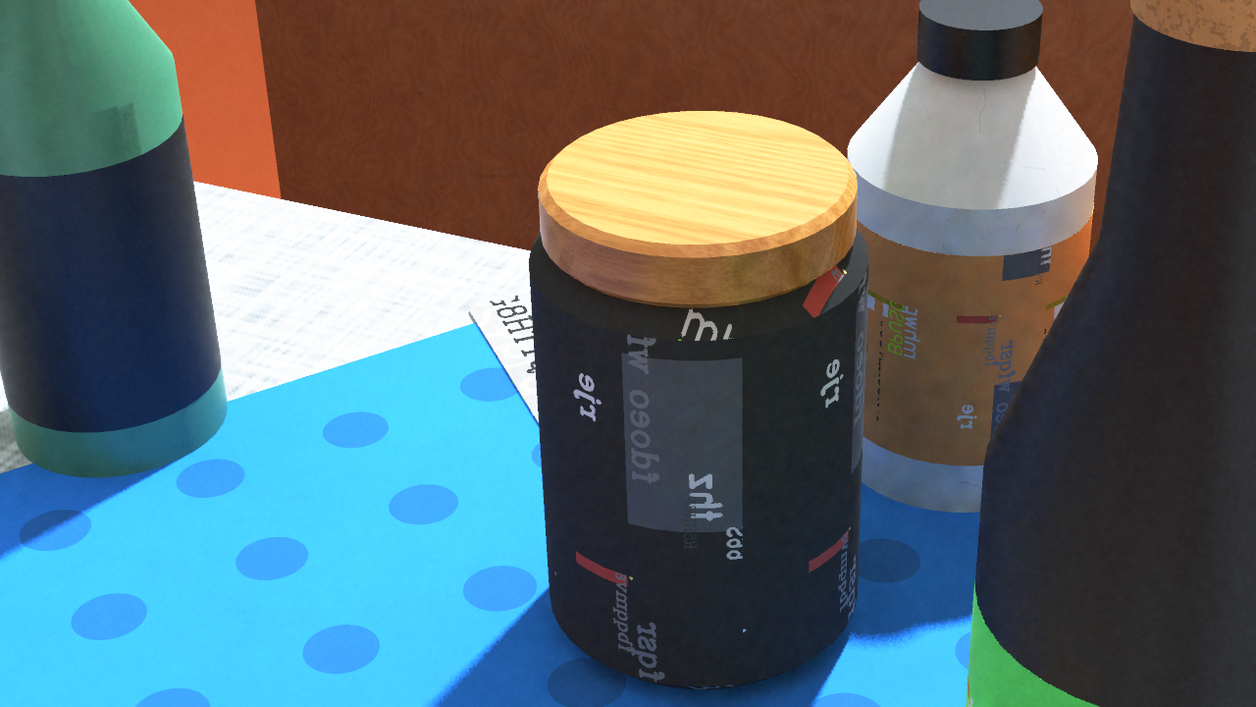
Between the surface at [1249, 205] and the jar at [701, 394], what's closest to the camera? The surface at [1249, 205] is closer.
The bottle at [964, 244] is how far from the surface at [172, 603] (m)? 0.22 metres or so.
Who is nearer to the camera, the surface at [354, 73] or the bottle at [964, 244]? The bottle at [964, 244] is the nearer one.
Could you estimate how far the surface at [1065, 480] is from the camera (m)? Its depth is about 0.29 metres.
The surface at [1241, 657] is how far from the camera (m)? Roughly 0.29 metres.
